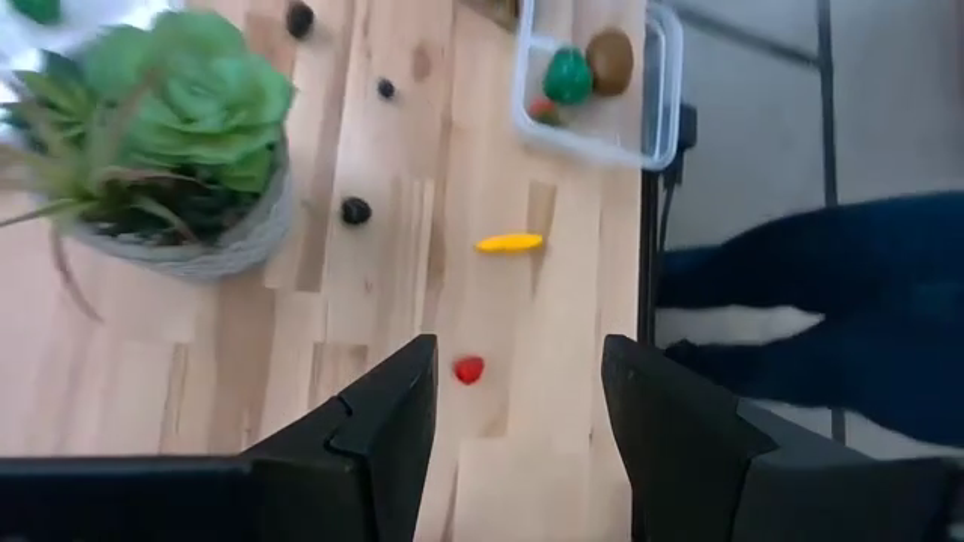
Prompt: Tell me whether the jaws would still fall short of the small red berry at pixel (470, 366) once pushed 40 cm along their axis. (yes/no)
Response: No

Prompt: Tell me whether the jaws would still fall short of the dark round berry at pixel (356, 210) once pushed 10 cm along their axis. (yes/no)
Response: Yes

Prompt: Tell me whether the jaws would still fall short of the potted succulent at pixel (145, 155) once pushed 6 cm along their axis. (yes/no)
Response: Yes

